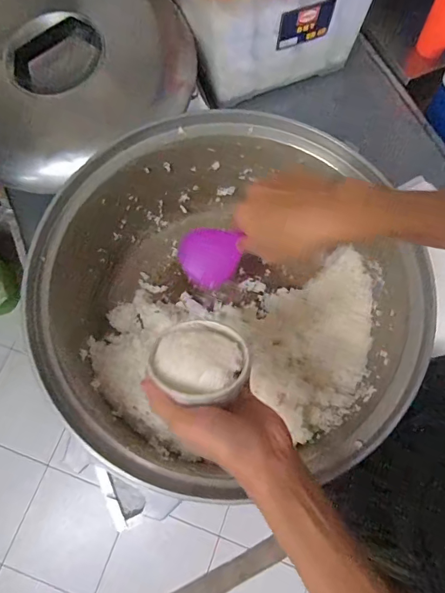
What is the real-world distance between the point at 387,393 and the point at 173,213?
0.427 meters

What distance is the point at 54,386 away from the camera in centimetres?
44.6

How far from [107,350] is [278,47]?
22.48 inches

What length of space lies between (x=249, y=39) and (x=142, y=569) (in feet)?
4.722

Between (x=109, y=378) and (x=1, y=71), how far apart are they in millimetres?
518

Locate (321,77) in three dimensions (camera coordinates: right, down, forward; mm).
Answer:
(194, -430, 804)

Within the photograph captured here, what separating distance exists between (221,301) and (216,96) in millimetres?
411

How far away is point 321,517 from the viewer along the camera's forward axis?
0.317m

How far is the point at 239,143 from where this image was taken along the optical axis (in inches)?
22.80

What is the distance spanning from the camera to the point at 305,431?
1.646ft

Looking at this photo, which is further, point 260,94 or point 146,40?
point 260,94

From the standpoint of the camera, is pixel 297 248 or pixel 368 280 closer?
pixel 297 248

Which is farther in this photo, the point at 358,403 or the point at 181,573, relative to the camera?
the point at 181,573

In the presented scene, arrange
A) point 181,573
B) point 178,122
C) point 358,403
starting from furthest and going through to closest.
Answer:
point 181,573 > point 178,122 > point 358,403

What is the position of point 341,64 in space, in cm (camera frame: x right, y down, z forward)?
(23.2, -45.4, 80.0)

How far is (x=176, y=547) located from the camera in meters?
1.285

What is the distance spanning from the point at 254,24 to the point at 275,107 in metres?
0.170

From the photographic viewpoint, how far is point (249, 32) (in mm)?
656

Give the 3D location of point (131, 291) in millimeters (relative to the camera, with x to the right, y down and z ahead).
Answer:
(-147, -8, 662)

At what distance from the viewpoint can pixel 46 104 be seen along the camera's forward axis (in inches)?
26.63

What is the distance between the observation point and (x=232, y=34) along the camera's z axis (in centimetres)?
65.9

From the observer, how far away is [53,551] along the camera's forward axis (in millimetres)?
1295

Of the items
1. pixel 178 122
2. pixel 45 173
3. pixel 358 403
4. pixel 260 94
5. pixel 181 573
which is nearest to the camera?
pixel 358 403
